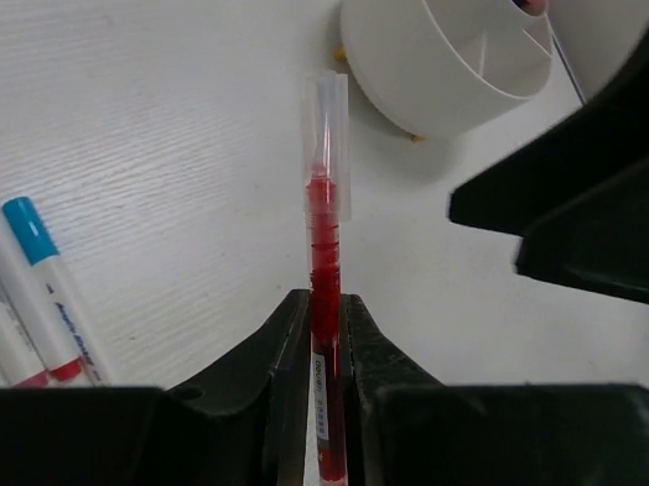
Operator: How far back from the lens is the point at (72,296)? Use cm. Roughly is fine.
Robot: roughly 22 cm
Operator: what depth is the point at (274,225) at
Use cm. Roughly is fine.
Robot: roughly 30 cm
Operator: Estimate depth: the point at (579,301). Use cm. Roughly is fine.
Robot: roughly 47 cm
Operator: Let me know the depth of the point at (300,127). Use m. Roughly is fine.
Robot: roughly 0.33 m
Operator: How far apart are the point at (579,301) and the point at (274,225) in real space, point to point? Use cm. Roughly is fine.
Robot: roughly 34 cm
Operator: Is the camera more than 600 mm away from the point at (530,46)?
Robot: no
